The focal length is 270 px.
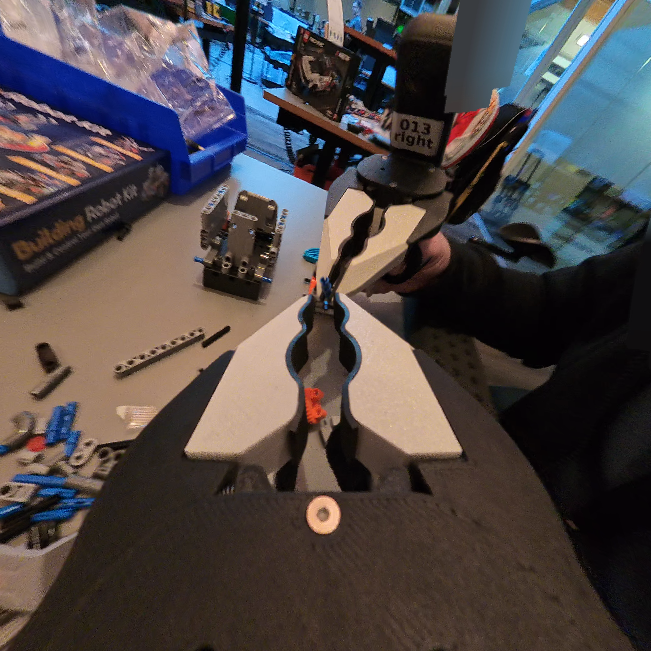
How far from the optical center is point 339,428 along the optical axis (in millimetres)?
223

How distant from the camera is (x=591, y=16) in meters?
3.26

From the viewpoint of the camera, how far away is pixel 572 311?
317mm

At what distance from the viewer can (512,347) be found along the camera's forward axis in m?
0.37

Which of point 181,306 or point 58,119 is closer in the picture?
point 181,306

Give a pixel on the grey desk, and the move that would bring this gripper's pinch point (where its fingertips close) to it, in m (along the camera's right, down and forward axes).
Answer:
(105, 310), offset (-0.186, 0.002, 0.080)

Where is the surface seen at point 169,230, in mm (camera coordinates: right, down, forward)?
(-187, -113, 326)

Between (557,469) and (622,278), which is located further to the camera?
(622,278)

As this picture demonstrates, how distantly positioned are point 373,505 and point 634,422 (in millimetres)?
259

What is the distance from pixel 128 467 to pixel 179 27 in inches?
24.30

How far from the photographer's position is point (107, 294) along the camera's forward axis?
24.1 cm

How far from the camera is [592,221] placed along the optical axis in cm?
326.0

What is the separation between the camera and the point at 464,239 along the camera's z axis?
292.1cm

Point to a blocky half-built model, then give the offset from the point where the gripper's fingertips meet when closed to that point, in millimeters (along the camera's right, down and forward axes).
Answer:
(239, 253), offset (-86, -57, 123)

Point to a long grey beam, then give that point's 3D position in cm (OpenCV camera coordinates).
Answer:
(160, 352), at (-13.0, 2.1, 21.5)

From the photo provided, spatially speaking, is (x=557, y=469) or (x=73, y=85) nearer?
(x=557, y=469)

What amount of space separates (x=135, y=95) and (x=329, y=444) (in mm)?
413

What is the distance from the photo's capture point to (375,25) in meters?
4.70

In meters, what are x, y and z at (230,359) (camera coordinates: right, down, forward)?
(-0.032, 0.011, 0.090)

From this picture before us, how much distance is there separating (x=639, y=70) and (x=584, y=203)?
1.19 metres
